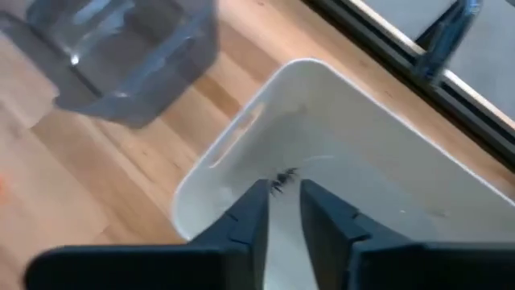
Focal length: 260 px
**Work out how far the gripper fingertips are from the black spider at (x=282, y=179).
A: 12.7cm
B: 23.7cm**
A: 12.7cm

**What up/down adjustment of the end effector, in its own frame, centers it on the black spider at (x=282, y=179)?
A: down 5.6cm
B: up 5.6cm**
A: down 5.6cm

